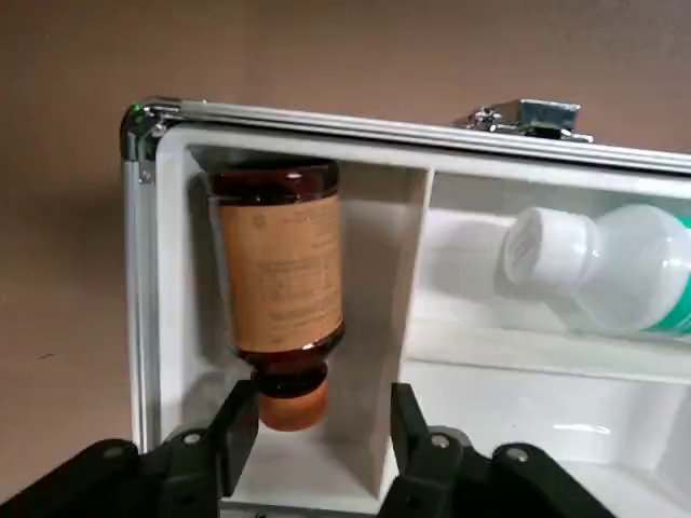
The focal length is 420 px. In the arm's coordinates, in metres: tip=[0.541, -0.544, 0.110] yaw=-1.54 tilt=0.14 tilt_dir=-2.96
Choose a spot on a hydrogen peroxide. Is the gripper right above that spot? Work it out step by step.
Hydrogen peroxide: pixel (605, 271)
Where the gripper would land: (325, 400)
Offset right in the image ≈ 0.096 m
Offset up in the image ≈ 0.050 m
Image right, in the arm's axes = (cos(yaw), sin(yaw)) = (cos(-1.54), sin(-1.54)) = (0.031, -1.000)
Image up, in the arm's axes = (-sin(yaw), cos(yaw)) = (1.000, 0.031)
Move = offset right * image right + offset up * image up = 0.096 * (0.031, -1.000) + 0.050 * (1.000, 0.031) = (0.053, -0.094) m
New position = tip + move = (0.541, -0.544) + (0.053, -0.094) = (0.594, -0.638) m
Distance to move = sqrt(0.053^2 + (-0.094)^2) = 0.108 m
Lined up (within 0.02 m)? 0.108 >= 0.02, so no
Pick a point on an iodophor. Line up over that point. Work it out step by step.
Iodophor: pixel (280, 275)
Where the gripper would land: (325, 400)
Offset right in the image ≈ -0.011 m
Offset up in the image ≈ 0.054 m
Image right, in the arm's axes = (cos(yaw), sin(yaw)) = (cos(-1.54), sin(-1.54)) = (0.031, -1.000)
Image up, in the arm's axes = (-sin(yaw), cos(yaw)) = (1.000, 0.031)
Move = offset right * image right + offset up * image up = -0.011 * (0.031, -1.000) + 0.054 * (1.000, 0.031) = (0.054, 0.013) m
New position = tip + move = (0.541, -0.544) + (0.054, 0.013) = (0.595, -0.531) m
Distance to move = sqrt(0.054^2 + 0.013^2) = 0.056 m
Already lined up (within 0.02 m)? 0.056 >= 0.02, so no
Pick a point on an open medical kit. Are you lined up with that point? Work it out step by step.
Open medical kit: pixel (151, 271)
Where the gripper would land: (325, 400)
Offset right in the image ≈ -0.054 m
Offset up in the image ≈ 0.053 m
Image right, in the arm's axes = (cos(yaw), sin(yaw)) = (cos(-1.54), sin(-1.54)) = (0.031, -1.000)
Image up, in the arm's axes = (-sin(yaw), cos(yaw)) = (1.000, 0.031)
Move = offset right * image right + offset up * image up = -0.054 * (0.031, -1.000) + 0.053 * (1.000, 0.031) = (0.051, 0.056) m
New position = tip + move = (0.541, -0.544) + (0.051, 0.056) = (0.592, -0.488) m
Distance to move = sqrt(0.051^2 + 0.056^2) = 0.076 m
Lined up (within 0.02 m)? 0.076 >= 0.02, so no
